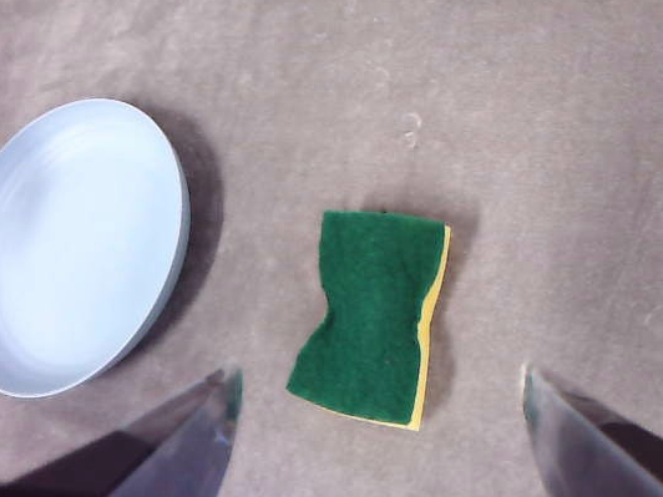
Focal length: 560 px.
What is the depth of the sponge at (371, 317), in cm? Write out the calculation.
True size ≈ 10.0 cm
Opposite edges: (351, 416), (394, 214)
Size in pixels = sqrt((394 - 351)^2 + (416 - 214)^2) = 207 px
Depth = focal length * true size / size in pixels = 560 * 10.0 / 207 = 27.1 cm
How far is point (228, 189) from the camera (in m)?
0.36
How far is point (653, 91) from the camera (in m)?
0.28
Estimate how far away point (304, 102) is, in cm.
35.7
